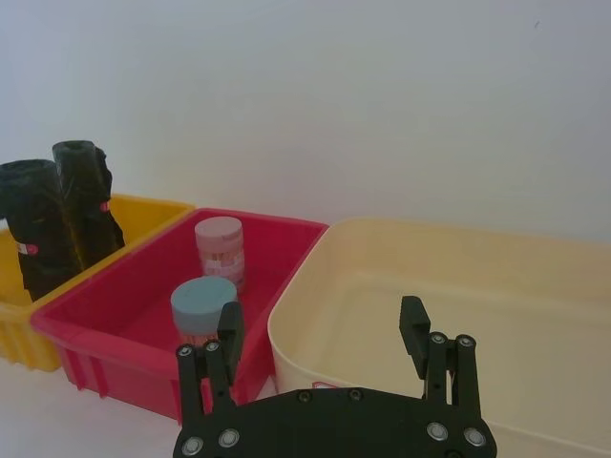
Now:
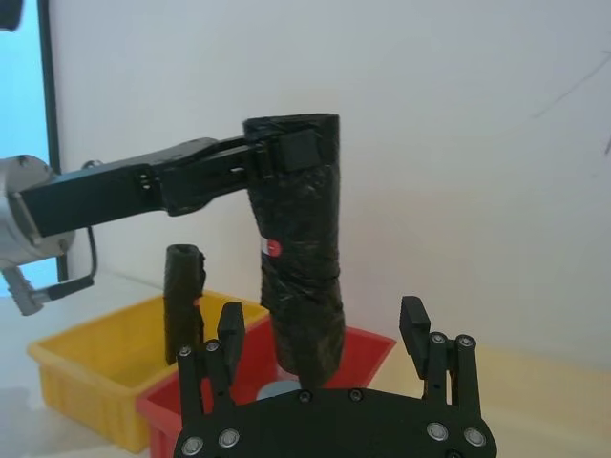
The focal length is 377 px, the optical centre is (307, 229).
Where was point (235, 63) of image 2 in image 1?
out of view
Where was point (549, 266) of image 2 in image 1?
[484, 133]
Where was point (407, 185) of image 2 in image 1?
[333, 50]
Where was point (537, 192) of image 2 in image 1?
[475, 47]
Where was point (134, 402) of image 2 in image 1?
[31, 320]
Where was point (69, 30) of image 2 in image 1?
out of view
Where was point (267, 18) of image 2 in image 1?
out of view
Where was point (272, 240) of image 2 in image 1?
moved
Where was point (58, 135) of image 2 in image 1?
out of view
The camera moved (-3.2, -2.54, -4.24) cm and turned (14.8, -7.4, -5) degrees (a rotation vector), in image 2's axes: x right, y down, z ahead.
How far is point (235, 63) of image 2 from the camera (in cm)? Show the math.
Match in image 1: out of view, so can't triangulate
Depth ~ 60.3 cm
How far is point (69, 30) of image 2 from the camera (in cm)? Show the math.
Match in image 1: out of view, so can't triangulate
Depth ~ 78.7 cm
